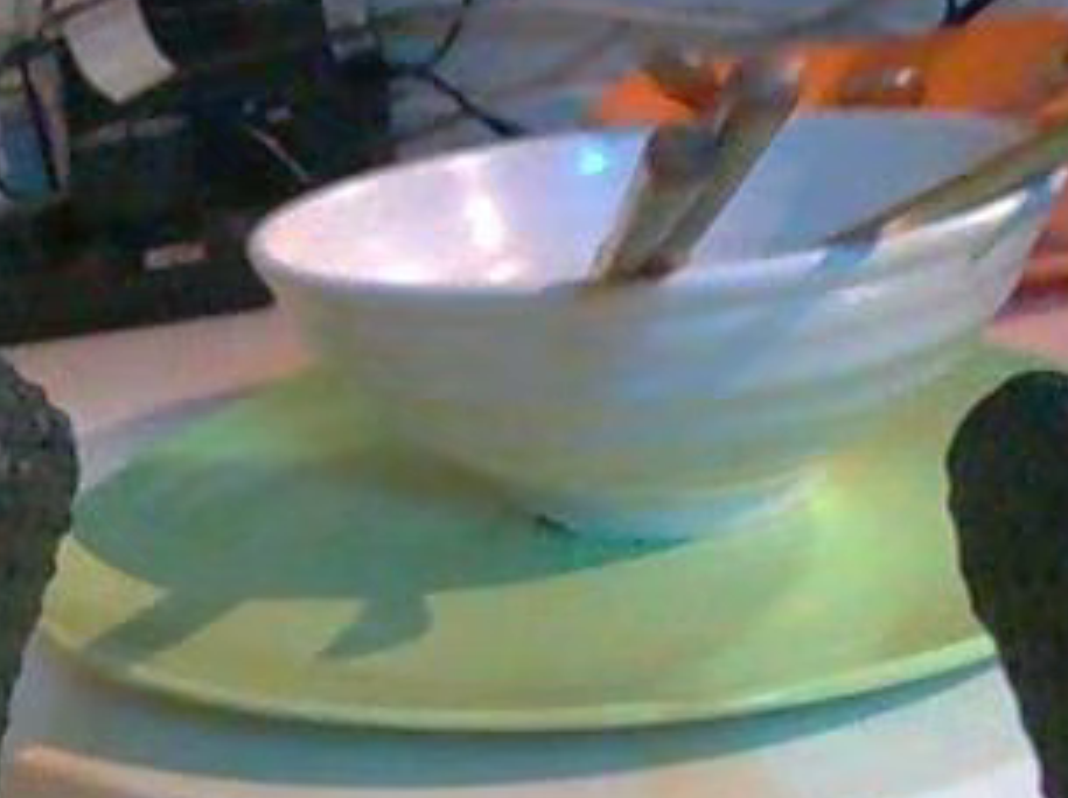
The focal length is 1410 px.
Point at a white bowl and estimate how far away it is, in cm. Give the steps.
Position in the image: (663, 411)
Endpoints: (329, 361), (999, 303)
Apparent size = sqrt((999 - 329)^2 + (361 - 303)^2) = 673 px
Physical size ≈ 12.0 cm
Depth = focal length * physical size / apparent size = 1410 * 12.0 / 673 = 25.1 cm
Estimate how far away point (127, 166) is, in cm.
52.3
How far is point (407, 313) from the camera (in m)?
0.242
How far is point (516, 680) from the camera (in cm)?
23.1
